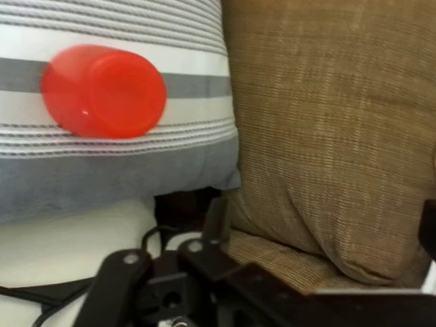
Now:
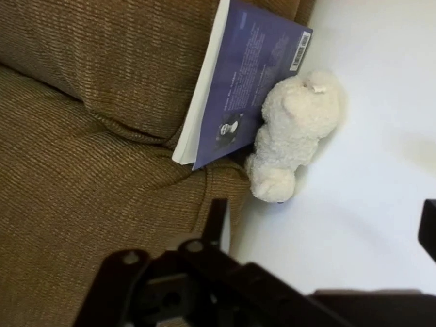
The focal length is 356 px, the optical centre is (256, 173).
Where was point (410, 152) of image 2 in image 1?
out of view
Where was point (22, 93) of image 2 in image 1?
[263, 250]
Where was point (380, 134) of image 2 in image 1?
out of view
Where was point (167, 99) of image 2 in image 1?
[404, 245]
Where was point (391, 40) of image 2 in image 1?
out of view
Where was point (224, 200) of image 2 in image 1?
on the gripper
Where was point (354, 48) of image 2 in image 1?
out of view
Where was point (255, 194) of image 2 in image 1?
out of view
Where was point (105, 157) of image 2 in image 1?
hidden
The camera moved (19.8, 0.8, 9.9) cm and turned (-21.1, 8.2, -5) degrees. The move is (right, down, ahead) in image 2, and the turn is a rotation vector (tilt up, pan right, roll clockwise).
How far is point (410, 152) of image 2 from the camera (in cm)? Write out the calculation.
Same point in image 1: out of view, so can't triangulate
Estimated depth ≈ 41.4 cm
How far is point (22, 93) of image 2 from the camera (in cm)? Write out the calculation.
Same point in image 1: (263, 250)
Lens distortion: small
Without the rotation = (263, 250) rotated by (21.1, -8.2, 5) degrees = (211, 115)
Shift in x = 211 - 22 = 189 px
Pixels from centre = 211 - 256 = -45 px
Depth = (focal length × move right - pixels from centre × move ahead) / shift = (356 × 19.8 - (-45) × 9.9) / 189 = (7048.8 - (-445.5)) / 189 = 7494.3 / 189 = 39.7 cm
